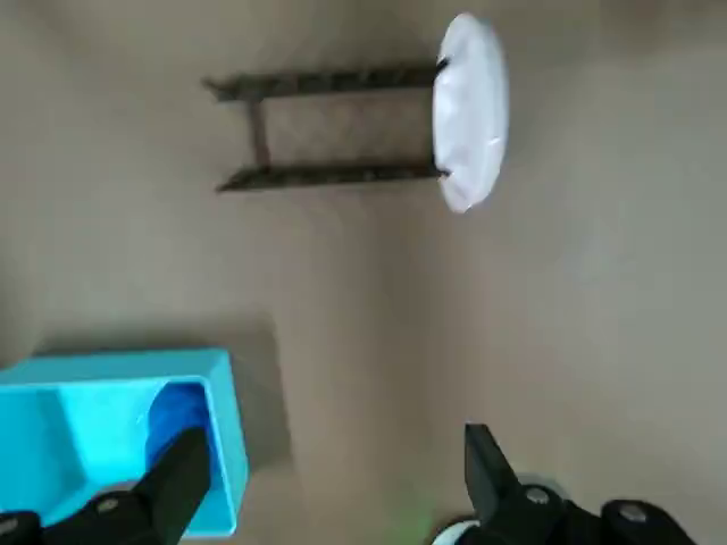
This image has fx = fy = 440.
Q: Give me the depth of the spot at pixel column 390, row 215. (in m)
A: 0.57 m
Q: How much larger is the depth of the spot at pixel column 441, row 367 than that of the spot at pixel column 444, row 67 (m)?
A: 0.16 m
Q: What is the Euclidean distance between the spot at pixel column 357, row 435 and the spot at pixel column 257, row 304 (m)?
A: 0.25 m
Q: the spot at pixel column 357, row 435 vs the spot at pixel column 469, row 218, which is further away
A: the spot at pixel column 357, row 435
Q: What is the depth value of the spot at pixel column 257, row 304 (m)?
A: 0.61 m
